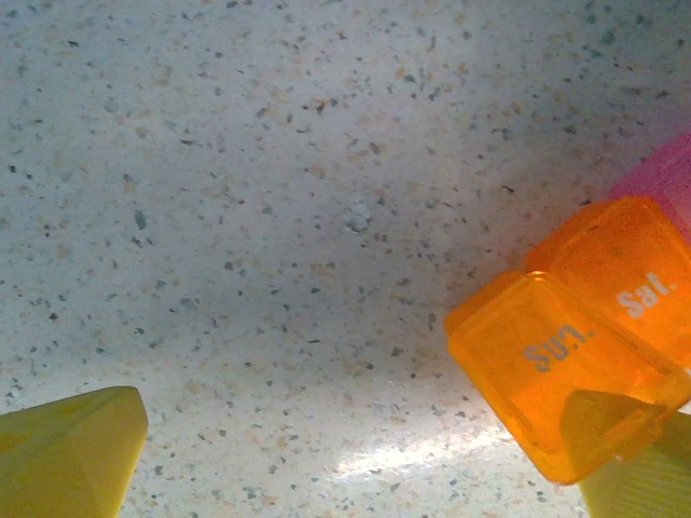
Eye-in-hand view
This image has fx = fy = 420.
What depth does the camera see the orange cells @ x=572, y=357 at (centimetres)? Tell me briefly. Depth: 9.6 cm.
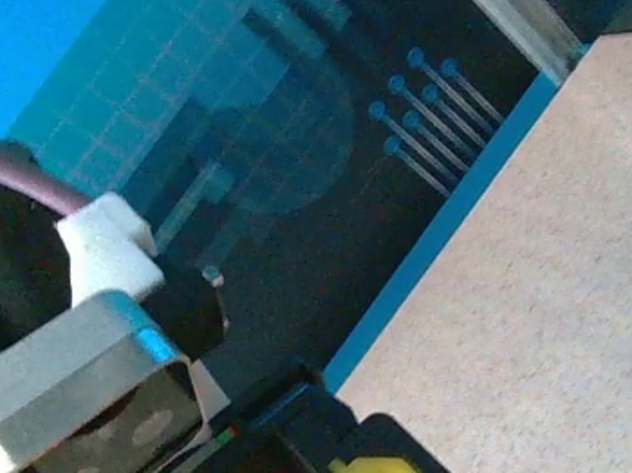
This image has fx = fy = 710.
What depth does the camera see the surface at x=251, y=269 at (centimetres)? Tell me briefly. Depth: 78.1 cm.
